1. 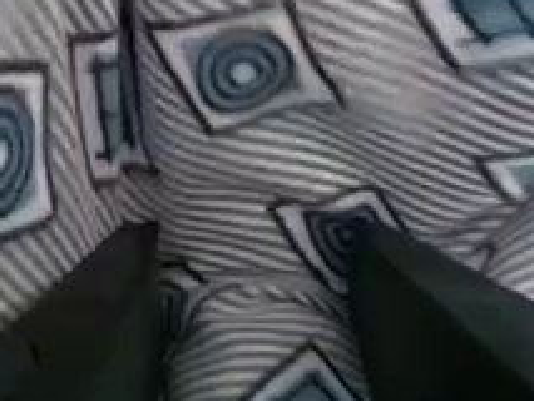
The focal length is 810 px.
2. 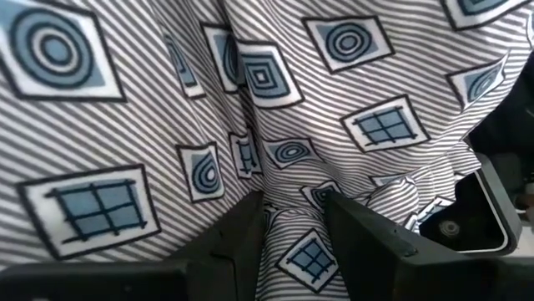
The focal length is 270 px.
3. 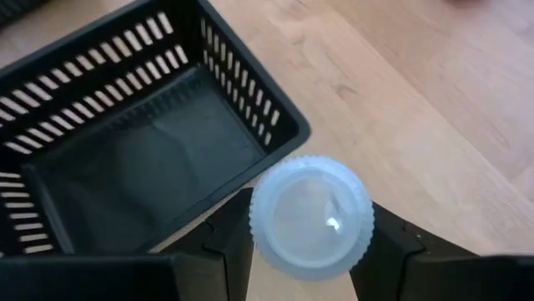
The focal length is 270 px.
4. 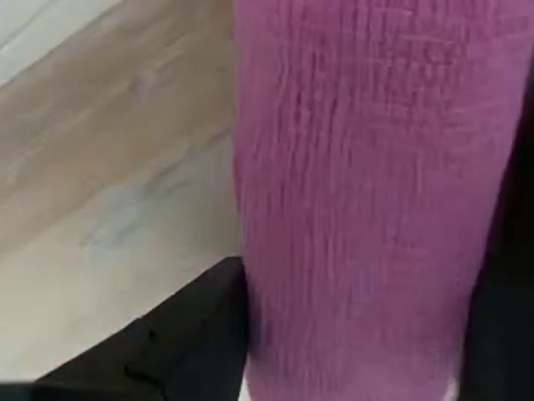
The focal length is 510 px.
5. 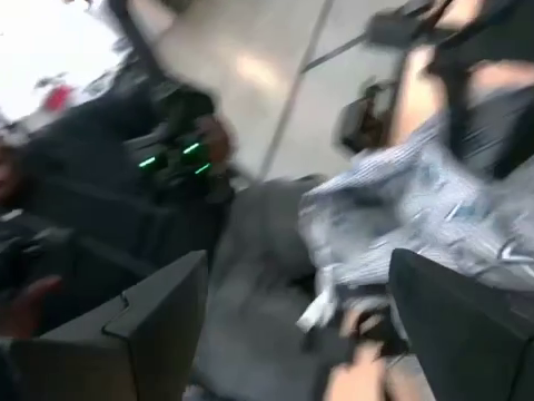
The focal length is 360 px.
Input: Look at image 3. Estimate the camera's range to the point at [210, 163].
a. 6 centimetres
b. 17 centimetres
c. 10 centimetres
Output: b
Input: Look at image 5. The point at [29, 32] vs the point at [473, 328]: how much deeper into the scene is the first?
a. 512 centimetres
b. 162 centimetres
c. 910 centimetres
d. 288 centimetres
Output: d
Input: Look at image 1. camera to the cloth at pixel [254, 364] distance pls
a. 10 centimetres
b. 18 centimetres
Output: a
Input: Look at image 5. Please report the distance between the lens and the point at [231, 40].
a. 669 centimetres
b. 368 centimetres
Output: b
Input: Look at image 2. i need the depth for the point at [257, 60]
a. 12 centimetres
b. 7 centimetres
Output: b
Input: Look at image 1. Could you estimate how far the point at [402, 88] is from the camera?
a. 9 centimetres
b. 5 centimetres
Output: a
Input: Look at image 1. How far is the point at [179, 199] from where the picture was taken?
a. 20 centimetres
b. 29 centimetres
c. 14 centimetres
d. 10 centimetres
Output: d
